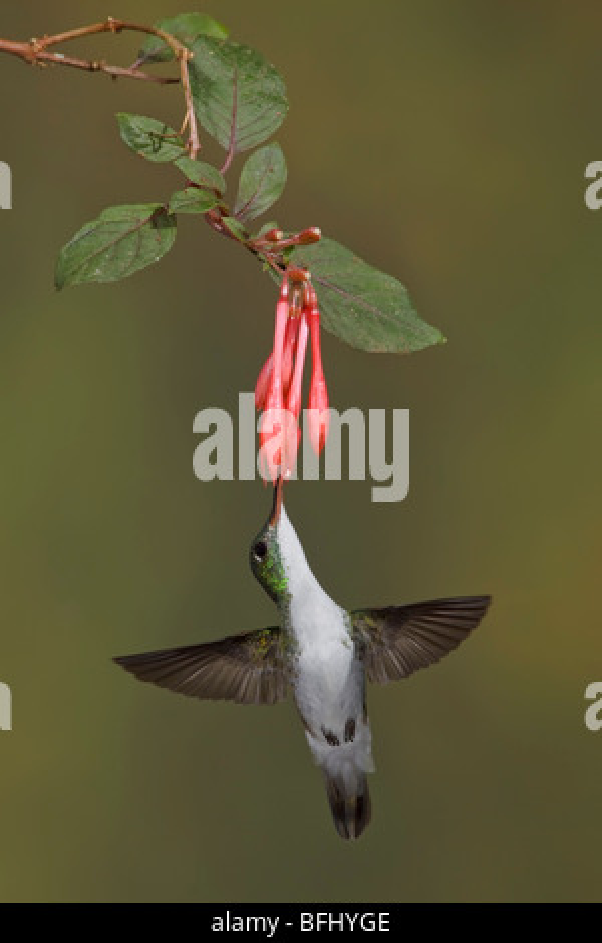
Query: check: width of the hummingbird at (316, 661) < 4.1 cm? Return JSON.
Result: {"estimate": false}
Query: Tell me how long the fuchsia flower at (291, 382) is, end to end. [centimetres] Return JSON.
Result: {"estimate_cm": 4.7}
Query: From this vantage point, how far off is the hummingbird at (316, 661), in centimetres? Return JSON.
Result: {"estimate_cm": 58.2}
